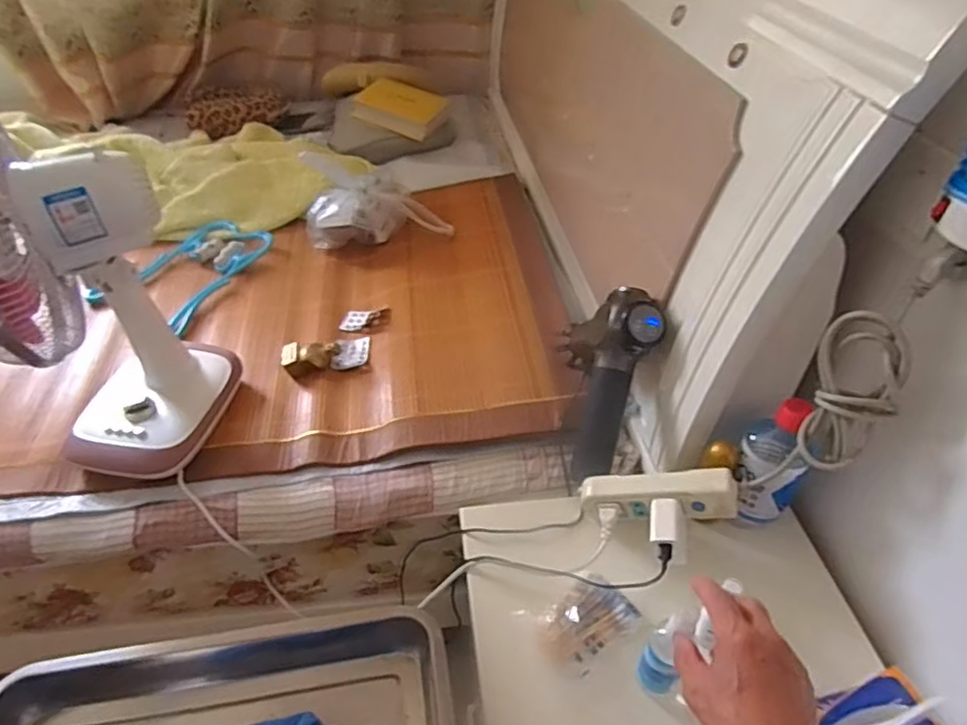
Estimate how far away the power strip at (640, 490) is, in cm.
71.5
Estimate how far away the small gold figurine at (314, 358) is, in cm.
104.4
